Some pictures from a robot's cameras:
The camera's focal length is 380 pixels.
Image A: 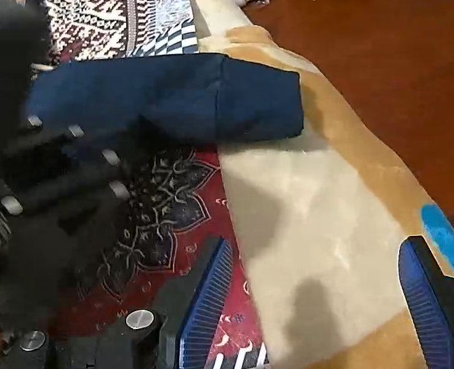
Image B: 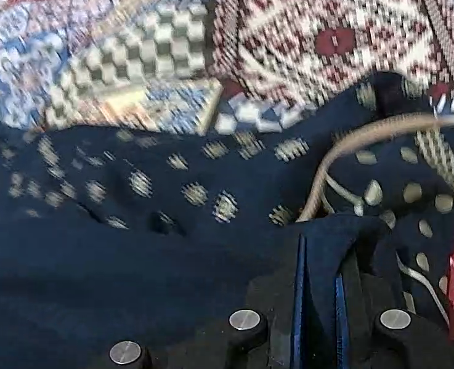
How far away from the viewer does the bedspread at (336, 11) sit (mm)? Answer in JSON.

{"result_mm": 307}

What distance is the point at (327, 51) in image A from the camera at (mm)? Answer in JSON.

{"result_mm": 994}

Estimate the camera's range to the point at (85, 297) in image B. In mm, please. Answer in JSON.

{"result_mm": 143}

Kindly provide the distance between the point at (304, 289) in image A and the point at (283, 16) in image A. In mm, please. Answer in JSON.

{"result_mm": 1134}

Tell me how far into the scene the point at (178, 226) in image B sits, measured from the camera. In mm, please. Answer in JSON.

{"result_mm": 162}

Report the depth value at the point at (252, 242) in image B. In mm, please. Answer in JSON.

{"result_mm": 143}

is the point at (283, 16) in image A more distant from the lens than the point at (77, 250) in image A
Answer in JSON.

{"result": true}

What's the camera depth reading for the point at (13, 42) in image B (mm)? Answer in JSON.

{"result_mm": 451}

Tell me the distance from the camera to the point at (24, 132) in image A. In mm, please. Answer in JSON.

{"result_mm": 196}

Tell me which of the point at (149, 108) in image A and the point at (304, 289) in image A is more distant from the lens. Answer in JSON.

{"result": "point at (149, 108) in image A"}

